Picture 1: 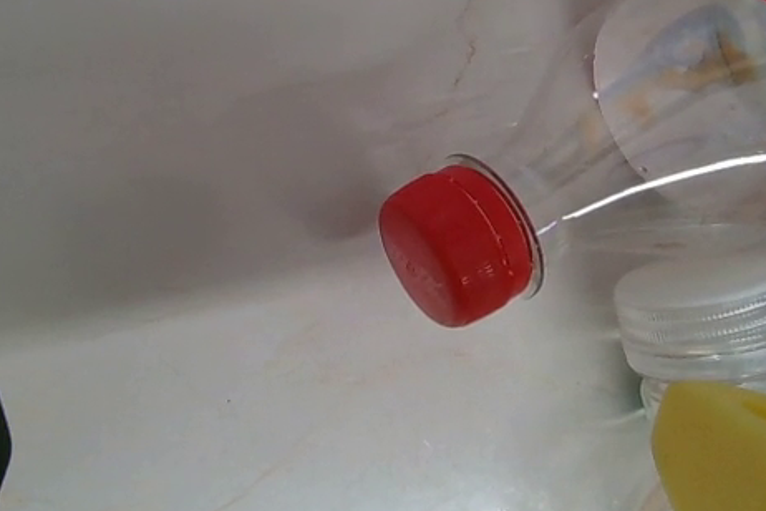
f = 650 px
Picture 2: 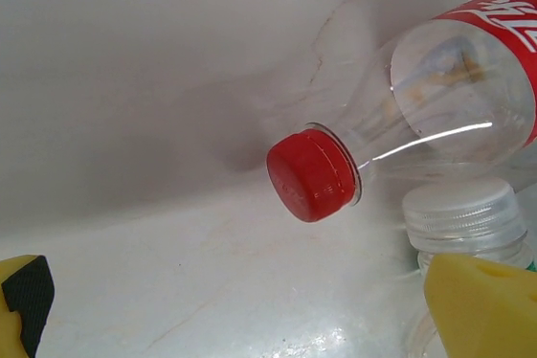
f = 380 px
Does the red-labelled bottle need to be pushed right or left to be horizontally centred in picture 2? left
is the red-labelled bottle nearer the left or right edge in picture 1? right
